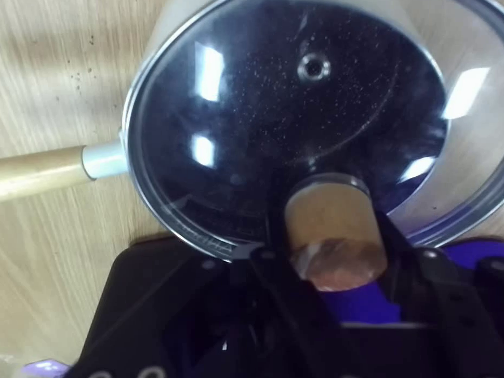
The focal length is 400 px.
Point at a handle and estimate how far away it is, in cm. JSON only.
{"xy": [1, 178], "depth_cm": 23.9}
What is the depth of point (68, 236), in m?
0.42
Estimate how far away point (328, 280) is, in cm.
15.3
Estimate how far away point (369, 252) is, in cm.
14.4
